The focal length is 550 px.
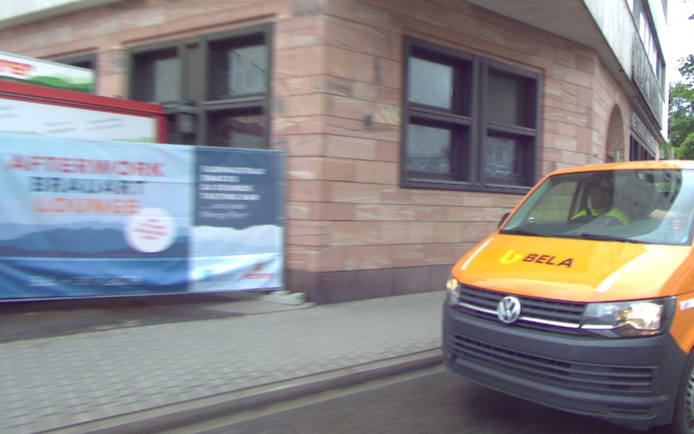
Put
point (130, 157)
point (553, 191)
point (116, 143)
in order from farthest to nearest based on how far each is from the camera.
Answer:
1. point (116, 143)
2. point (130, 157)
3. point (553, 191)

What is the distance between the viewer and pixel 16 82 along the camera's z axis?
7.98 meters

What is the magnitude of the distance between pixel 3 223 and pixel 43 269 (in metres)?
0.63

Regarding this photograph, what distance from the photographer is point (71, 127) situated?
24.4 ft

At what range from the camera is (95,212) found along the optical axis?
683cm

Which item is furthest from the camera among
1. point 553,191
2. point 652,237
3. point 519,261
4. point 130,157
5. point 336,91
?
point 336,91

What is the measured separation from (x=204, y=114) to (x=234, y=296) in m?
2.75

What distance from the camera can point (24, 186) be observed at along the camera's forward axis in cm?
656

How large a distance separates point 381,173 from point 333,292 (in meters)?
1.75

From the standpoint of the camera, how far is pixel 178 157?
712cm

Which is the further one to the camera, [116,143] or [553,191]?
[116,143]

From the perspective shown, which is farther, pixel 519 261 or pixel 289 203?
pixel 289 203

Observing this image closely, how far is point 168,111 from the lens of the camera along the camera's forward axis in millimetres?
9102

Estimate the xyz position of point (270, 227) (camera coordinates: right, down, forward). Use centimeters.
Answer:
(-100, 14, 751)

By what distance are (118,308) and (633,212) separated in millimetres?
5955

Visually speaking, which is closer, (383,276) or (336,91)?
(336,91)

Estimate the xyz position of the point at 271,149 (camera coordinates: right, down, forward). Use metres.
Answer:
(-0.99, -0.86, 7.48)

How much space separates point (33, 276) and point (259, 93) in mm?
3654

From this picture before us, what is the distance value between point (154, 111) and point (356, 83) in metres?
3.08

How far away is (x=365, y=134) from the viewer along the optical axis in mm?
7670

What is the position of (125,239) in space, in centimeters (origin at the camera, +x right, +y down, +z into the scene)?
(-264, 26, 694)

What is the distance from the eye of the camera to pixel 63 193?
6703mm

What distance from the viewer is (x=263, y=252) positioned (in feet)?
24.6
